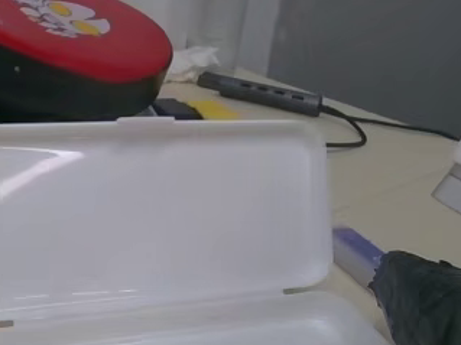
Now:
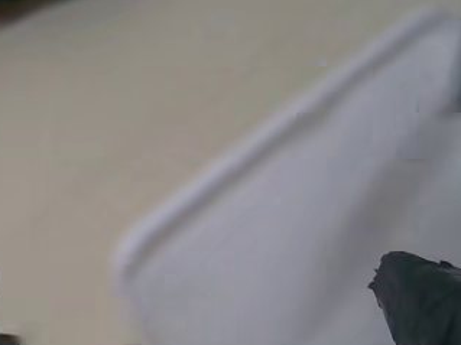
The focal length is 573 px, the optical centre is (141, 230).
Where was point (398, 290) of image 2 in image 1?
on the gripper
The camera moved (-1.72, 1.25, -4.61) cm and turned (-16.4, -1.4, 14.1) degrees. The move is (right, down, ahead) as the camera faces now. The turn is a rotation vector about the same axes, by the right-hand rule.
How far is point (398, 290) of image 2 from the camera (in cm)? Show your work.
In image 1: it moves with the camera, so can't triangulate
Depth by eye ≈ 9.6 cm
